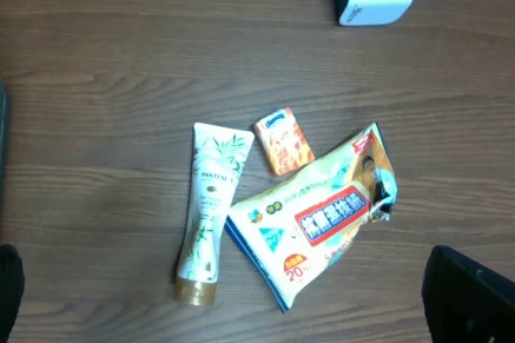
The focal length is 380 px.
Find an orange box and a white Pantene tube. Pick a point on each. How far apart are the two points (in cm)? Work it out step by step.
Orange box: at (278, 131), depth ≈ 48.3 cm
White Pantene tube: at (220, 143), depth ≈ 48.1 cm
Offset across the image ≈ 7.4 cm
Depth offset = 48.3 - 48.1 = 0.2 cm
Total distance = √(offset across the image² + depth offset²) = √(7.4² + 0.2²) = 7.4 cm
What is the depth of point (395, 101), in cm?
53.4
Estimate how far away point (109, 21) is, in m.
0.519
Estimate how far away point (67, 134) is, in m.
0.487
